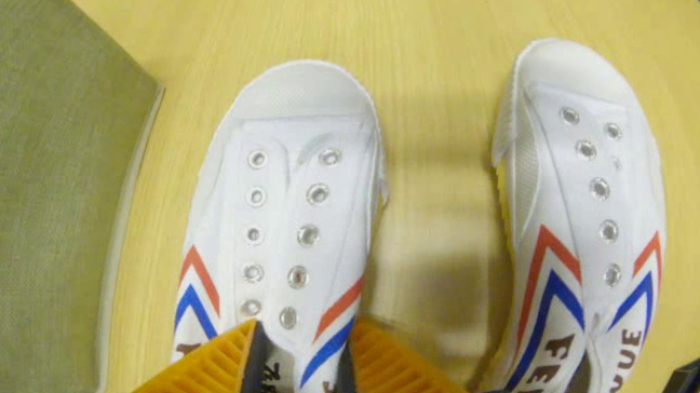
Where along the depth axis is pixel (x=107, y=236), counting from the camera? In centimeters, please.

Approximately 18.7 cm.

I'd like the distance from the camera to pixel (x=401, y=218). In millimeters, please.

Close to 182 mm.

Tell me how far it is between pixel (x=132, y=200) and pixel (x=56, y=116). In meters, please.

They're about 0.091 m apart.

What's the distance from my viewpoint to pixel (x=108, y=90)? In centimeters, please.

I'd say 17.1 cm.

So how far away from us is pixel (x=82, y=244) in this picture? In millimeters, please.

Depth: 165 mm.

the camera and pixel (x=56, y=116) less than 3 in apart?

no

